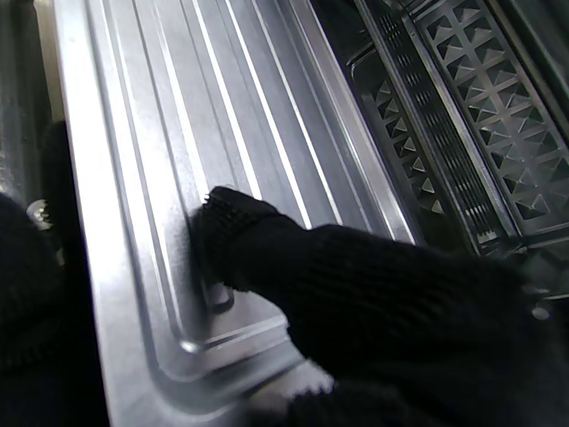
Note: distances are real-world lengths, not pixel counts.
As the crow flies, the spot at pixel (x=446, y=152) to the spot at pixel (x=361, y=45) is 13 cm.
As the crow flies, the spot at pixel (x=529, y=188) to the spot at pixel (x=565, y=295) is 17 cm.
As the crow flies, the spot at pixel (x=475, y=279) to the spot at pixel (x=368, y=61) is 31 cm.
Relative to the camera, the spot at pixel (x=361, y=45) sits at a depth of 33 cm.
The range from the camera to the spot at pixel (x=565, y=295) is 13 cm.
